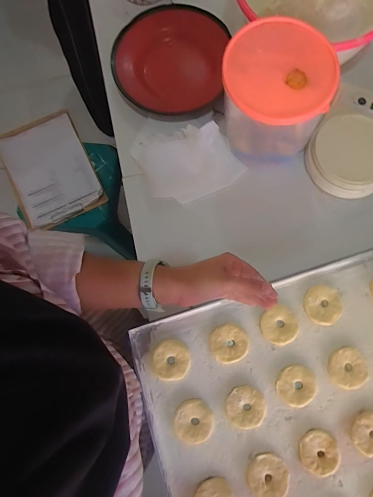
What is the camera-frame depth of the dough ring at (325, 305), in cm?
48.6
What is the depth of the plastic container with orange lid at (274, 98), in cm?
46.9
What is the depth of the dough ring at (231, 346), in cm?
47.9
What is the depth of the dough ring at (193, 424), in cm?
45.6
